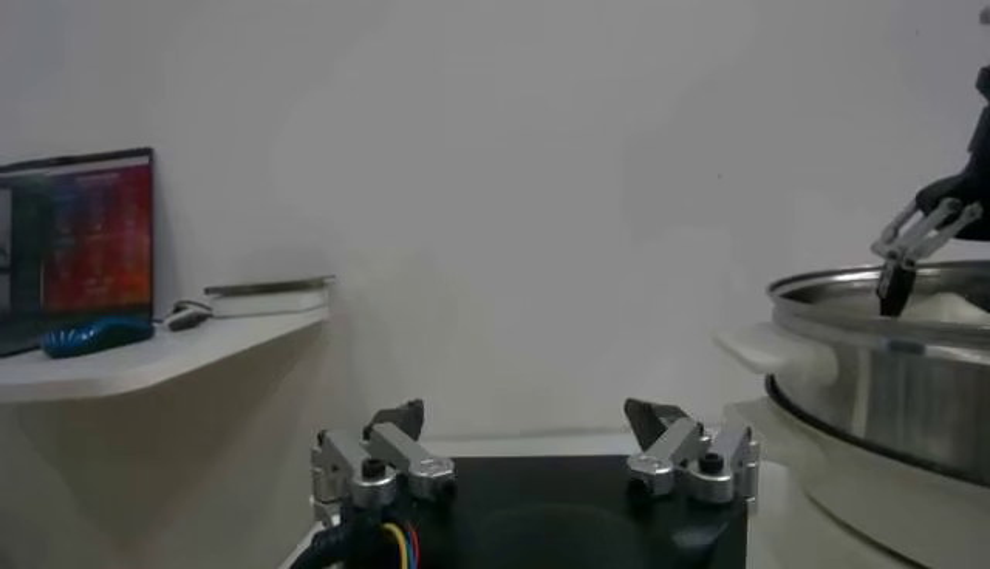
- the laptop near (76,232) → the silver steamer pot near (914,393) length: 0.951 m
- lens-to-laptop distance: 0.727 m
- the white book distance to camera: 0.664 m
